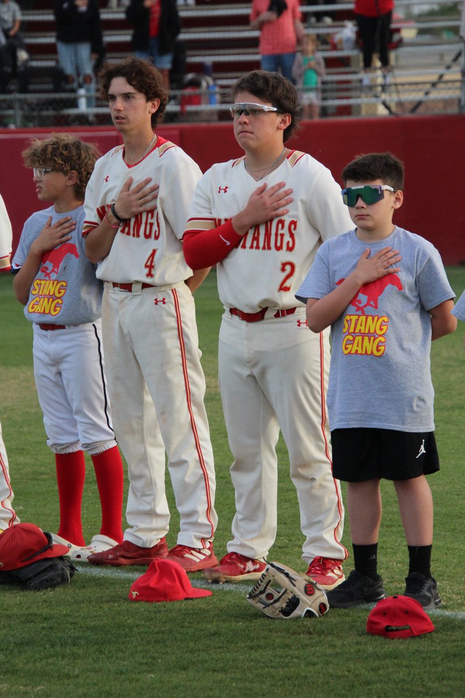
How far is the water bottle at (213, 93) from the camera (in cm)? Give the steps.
Opposite edges: (212, 84), (214, 105)
True span ~ 35.2 cm
Span in pixels = sqrt((214 - 212)**2 + (105 - 84)**2) = 21 px
Focal length ~ 2010 px
Depth = focal length * true span / span in pixels = 2010 * 35.2 / 21 = 3369.1 cm
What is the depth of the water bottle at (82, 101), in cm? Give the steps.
Opposite edges: (81, 87), (82, 111)
True span ~ 39.1 cm
Span in pixels = sqrt((82 - 81)**2 + (111 - 87)**2) = 24 px
Depth = focal length * true span / span in pixels = 2010 * 39.1 / 24 = 3274.6 cm
